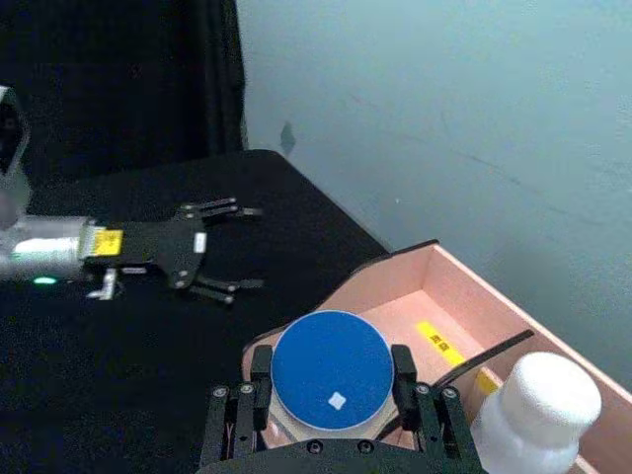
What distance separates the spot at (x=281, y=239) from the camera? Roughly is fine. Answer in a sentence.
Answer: The spot at (x=281, y=239) appears at a camera distance of 0.58 m.
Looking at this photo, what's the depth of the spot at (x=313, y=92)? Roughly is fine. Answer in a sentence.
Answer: The spot at (x=313, y=92) lies at roughly 0.64 m from the camera.
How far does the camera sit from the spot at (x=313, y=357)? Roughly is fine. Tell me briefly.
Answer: The spot at (x=313, y=357) is at a depth of 0.15 m.
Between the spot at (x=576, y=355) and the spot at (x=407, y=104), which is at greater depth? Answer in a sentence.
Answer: Looking at the spot at (x=576, y=355) and the spot at (x=407, y=104), the one further back is the spot at (x=407, y=104).
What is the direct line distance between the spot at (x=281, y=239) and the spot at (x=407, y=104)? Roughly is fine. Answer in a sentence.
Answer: From the spot at (x=281, y=239) to the spot at (x=407, y=104) it is 0.26 m.
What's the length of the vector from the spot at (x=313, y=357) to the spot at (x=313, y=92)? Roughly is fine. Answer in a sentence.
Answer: The spot at (x=313, y=357) and the spot at (x=313, y=92) are 0.57 m apart.
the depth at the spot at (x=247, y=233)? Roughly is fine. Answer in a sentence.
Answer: Along the camera's viewing axis, the spot at (x=247, y=233) is 0.59 m out.
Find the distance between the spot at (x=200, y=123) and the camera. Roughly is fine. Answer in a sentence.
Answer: Seen from the camera, the spot at (x=200, y=123) lies at a depth of 0.94 m.
